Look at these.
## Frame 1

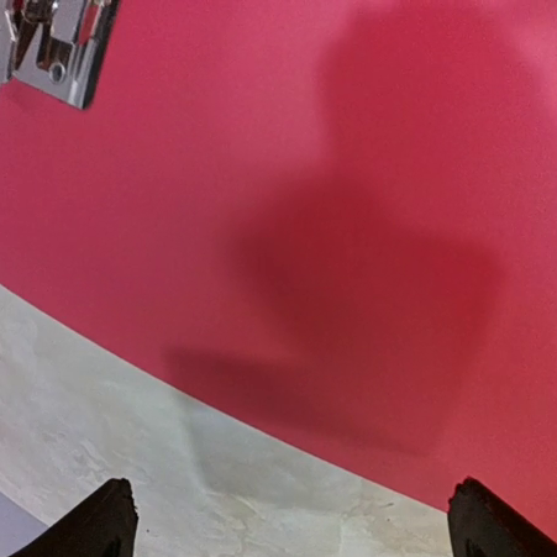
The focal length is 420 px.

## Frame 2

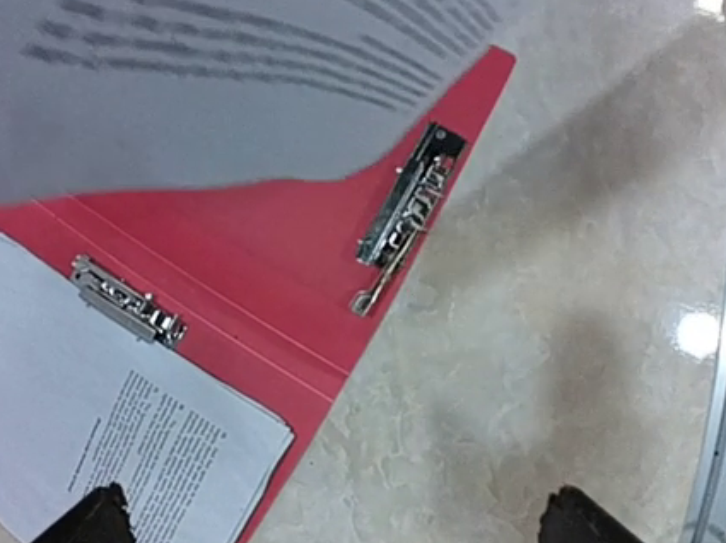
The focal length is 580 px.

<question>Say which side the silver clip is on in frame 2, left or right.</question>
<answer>left</answer>
